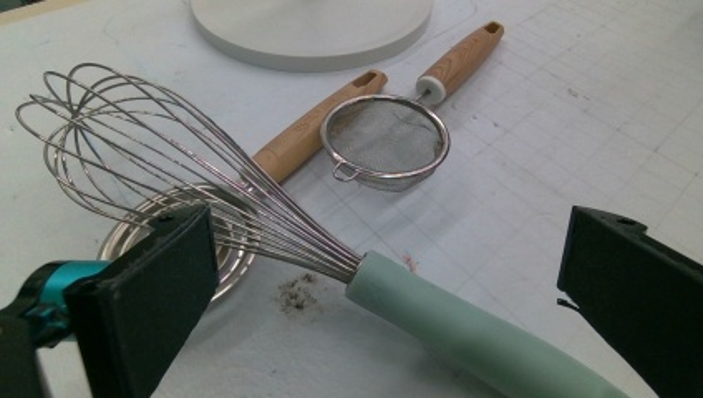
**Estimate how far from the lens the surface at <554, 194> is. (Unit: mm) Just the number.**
206

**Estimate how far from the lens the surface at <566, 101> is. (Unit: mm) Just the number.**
254

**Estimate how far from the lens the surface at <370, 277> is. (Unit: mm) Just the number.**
140

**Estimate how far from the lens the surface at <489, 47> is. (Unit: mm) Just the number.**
272

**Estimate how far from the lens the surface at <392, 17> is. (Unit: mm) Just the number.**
292

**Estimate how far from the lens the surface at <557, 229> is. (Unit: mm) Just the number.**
193

